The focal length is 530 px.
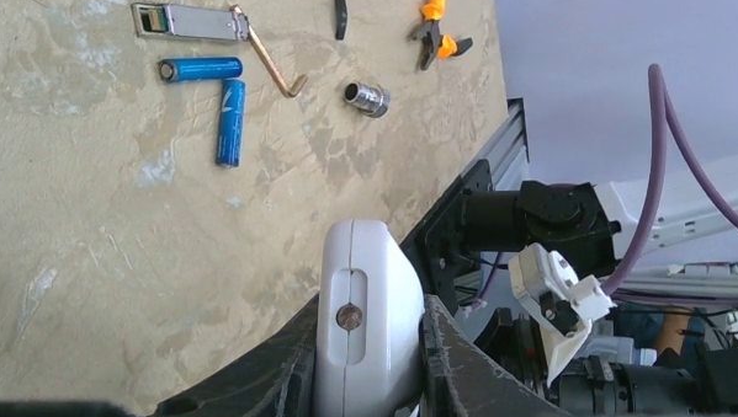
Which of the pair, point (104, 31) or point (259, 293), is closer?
point (104, 31)

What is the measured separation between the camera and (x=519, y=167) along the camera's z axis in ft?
2.463

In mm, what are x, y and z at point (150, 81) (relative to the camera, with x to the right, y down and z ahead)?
(-93, -54, 234)

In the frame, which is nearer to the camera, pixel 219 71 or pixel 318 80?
pixel 219 71

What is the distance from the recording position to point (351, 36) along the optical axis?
0.373 metres

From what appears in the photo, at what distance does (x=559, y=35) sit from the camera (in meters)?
0.695

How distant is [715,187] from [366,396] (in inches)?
17.37

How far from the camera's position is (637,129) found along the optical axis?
27.73 inches

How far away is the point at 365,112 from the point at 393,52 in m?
0.081

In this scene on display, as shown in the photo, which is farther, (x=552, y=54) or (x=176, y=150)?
(x=552, y=54)

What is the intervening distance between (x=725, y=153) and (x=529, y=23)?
1.028 feet

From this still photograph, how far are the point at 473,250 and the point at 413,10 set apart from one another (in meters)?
0.238

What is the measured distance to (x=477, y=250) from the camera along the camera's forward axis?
0.533 m

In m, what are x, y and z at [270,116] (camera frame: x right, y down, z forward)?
(-0.054, -0.051, 0.299)

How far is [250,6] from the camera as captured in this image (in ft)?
0.937

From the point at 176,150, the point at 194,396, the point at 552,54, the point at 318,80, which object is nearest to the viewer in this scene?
the point at 194,396

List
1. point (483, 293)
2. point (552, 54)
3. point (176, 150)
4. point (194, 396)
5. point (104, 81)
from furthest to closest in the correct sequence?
1. point (552, 54)
2. point (483, 293)
3. point (176, 150)
4. point (104, 81)
5. point (194, 396)

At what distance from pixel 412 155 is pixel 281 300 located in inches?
7.78

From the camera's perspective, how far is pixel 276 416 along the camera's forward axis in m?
0.073

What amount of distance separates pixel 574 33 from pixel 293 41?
0.506 m

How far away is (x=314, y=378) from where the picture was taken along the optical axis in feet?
0.325

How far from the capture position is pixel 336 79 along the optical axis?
356 millimetres

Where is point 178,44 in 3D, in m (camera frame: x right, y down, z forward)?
(-0.085, -0.074, 0.245)
